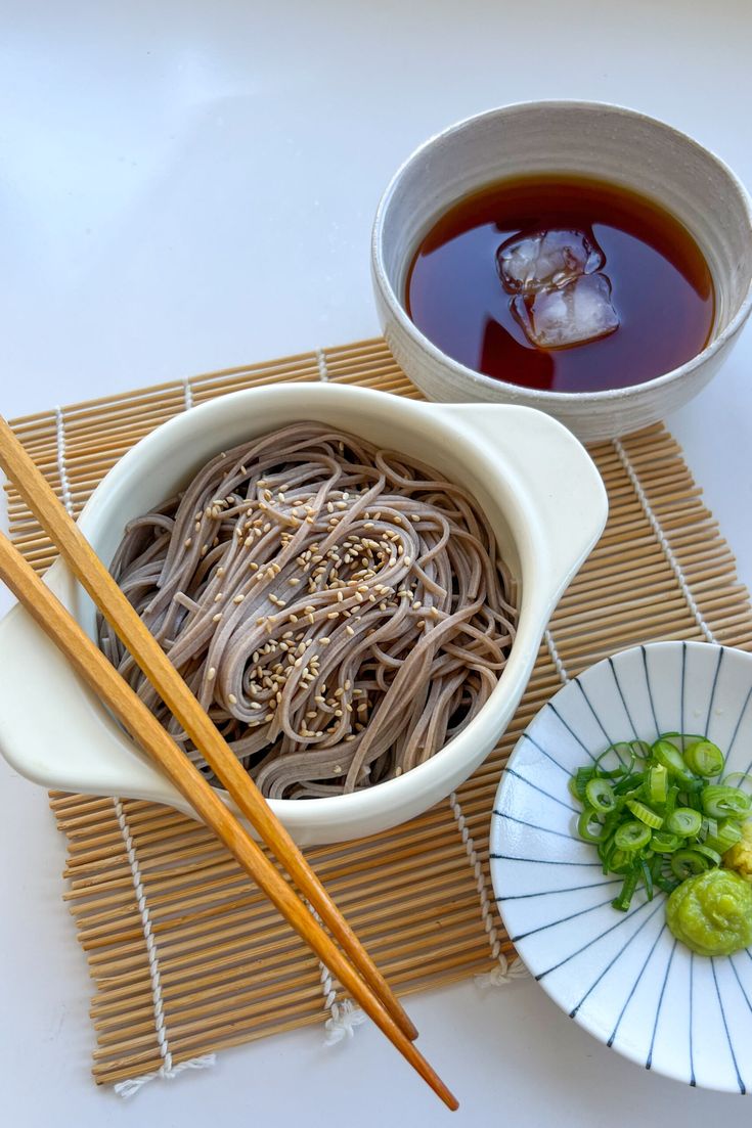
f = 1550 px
(1) How far does the white string on mat @ [133, 861] lie from the point of view of this shot in centimetres?
Solution: Around 48.1 cm.
(2) am i right that the ice cube @ [567, 313] is further from camera than the soba noodle @ [319, 610]
Return a boolean.
Solution: true
(3) Could you estimate how far the bowl handle @ [542, 486] is from the camera in centimetres?
Solution: About 44.2 cm.
(4) Need depth of the dipping sauce @ [562, 285] from the camera. (in centimetres)
Solution: 52.4 cm or so.
